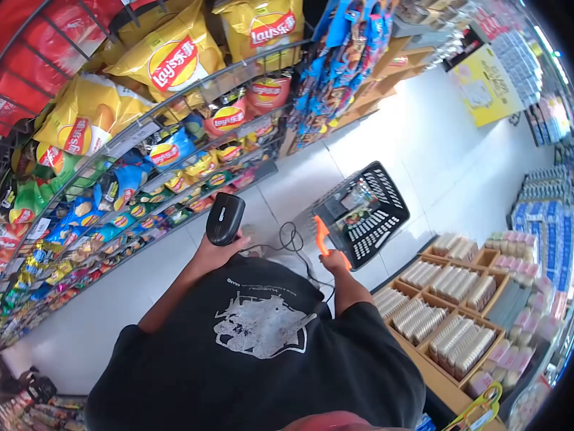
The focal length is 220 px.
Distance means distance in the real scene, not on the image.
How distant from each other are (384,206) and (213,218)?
125.6 cm

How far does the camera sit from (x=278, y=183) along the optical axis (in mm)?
1470

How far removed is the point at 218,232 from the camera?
1.307 feet

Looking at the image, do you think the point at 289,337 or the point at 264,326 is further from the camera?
the point at 264,326

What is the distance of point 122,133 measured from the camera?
0.833 feet

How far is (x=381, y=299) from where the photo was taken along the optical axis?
137.0 centimetres

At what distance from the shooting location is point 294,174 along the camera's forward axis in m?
1.502

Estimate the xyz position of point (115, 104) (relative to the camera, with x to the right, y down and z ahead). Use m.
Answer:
(-0.255, -0.173, 0.228)

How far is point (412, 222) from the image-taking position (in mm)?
1672

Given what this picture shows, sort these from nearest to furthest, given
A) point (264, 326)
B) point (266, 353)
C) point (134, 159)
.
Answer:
1. point (266, 353)
2. point (264, 326)
3. point (134, 159)

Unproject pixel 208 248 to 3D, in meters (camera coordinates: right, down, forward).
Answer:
(-0.159, 0.068, 0.430)

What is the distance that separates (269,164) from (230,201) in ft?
3.566

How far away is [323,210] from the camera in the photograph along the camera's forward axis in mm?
1469

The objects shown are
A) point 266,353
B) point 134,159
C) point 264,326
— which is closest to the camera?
point 266,353

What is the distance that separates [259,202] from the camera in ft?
4.802

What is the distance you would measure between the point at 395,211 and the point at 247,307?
110.8cm

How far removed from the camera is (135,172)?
1.590 ft

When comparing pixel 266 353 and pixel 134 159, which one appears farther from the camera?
pixel 134 159

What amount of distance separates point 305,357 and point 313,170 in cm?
141.5

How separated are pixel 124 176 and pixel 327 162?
4.577ft

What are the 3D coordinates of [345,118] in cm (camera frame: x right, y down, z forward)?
(45.2, -71.0, 148.0)

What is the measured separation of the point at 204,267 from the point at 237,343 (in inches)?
8.25

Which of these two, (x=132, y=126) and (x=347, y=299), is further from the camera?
(x=347, y=299)
